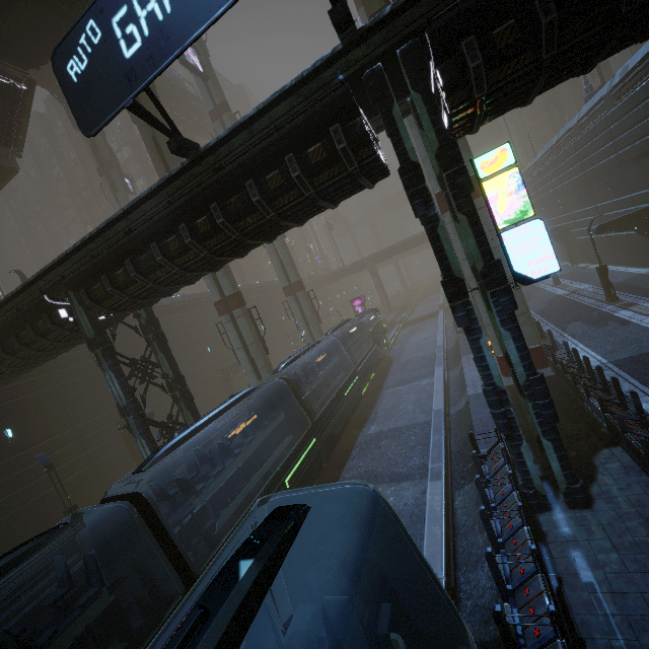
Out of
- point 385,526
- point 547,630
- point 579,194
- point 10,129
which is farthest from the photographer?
point 579,194

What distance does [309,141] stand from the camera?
27.4 ft

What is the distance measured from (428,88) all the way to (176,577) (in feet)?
42.9

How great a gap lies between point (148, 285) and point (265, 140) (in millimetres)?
6373

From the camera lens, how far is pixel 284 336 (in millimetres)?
51250

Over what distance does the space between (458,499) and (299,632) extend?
29.7 ft

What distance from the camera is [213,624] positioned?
272cm

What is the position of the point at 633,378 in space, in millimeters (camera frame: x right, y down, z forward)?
(11984, 2106, 12594)

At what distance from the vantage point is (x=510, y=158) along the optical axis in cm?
729

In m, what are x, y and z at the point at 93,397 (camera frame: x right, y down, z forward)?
(-17.32, 5.44, 24.36)

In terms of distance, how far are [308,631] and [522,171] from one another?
193 ft

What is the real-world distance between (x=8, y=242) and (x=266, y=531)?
337 feet

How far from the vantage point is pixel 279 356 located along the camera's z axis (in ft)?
158

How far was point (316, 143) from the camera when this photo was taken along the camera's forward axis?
8508mm

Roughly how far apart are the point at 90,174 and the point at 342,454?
7179 cm

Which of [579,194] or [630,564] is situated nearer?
[630,564]

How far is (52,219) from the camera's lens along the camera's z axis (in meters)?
68.7

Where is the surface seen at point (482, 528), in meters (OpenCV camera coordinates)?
(4.63, 6.00, 9.52)

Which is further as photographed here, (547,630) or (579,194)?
(579,194)

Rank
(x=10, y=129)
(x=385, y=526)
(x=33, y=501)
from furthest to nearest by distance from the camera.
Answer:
1. (x=10, y=129)
2. (x=33, y=501)
3. (x=385, y=526)

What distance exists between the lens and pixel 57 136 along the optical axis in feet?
208

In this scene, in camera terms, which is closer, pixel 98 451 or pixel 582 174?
pixel 98 451

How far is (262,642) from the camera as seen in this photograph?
3.94 metres
